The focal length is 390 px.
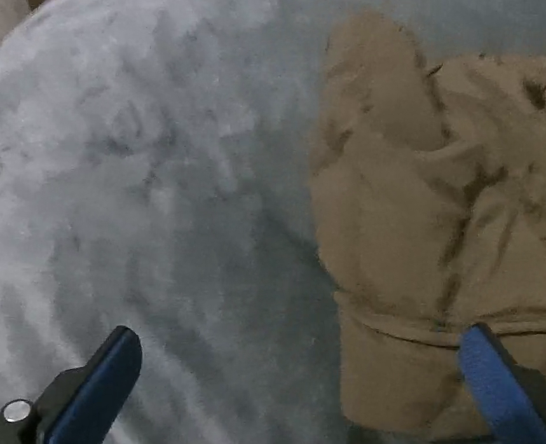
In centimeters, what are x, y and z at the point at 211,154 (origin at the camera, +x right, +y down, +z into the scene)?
(-5.6, -6.1, 34.3)

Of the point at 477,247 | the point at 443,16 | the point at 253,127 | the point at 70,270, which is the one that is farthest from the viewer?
the point at 443,16

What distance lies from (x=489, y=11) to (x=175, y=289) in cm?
65.6

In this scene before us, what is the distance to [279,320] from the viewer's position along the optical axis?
251 mm

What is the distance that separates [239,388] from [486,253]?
164 mm

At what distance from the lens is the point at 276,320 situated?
0.251 metres

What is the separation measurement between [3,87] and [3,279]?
40.6 centimetres

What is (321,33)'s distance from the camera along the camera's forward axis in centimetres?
46.8

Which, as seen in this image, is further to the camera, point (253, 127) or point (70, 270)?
point (253, 127)

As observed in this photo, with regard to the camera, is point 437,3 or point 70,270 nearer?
point 70,270

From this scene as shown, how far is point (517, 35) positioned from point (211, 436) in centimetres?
65.6

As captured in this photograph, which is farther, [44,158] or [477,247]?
[44,158]

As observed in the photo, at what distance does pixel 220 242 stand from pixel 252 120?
0.137 meters

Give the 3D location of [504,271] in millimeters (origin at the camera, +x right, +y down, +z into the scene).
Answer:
(117, 25, 171)

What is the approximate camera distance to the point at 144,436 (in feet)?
0.689

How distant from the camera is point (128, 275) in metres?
0.275

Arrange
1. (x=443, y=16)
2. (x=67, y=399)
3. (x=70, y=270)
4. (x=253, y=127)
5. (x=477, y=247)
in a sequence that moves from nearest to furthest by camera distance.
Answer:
(x=67, y=399) → (x=477, y=247) → (x=70, y=270) → (x=253, y=127) → (x=443, y=16)

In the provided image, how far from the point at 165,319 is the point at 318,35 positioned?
39.4 cm

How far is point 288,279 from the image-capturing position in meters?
0.268

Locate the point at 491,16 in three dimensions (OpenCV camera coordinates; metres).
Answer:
(0.360, -0.346, 0.512)

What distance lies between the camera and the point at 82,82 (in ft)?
1.507

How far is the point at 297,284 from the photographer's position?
26.5 centimetres

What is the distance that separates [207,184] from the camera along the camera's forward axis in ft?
1.056
